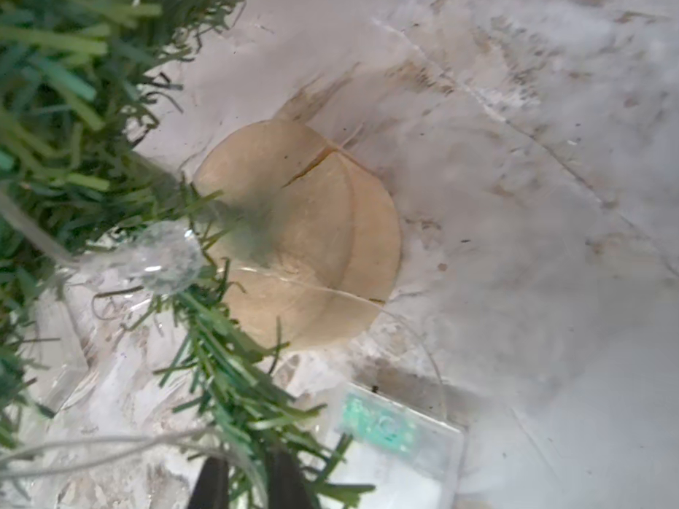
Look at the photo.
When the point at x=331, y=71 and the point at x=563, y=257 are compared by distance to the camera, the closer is the point at x=563, y=257.
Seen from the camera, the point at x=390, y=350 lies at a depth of 22.8 centimetres.
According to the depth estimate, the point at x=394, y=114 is 24.0 centimetres from the camera.
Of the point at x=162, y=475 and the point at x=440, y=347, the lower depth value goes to the point at x=440, y=347.
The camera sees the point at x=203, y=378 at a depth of 13.8 centimetres.
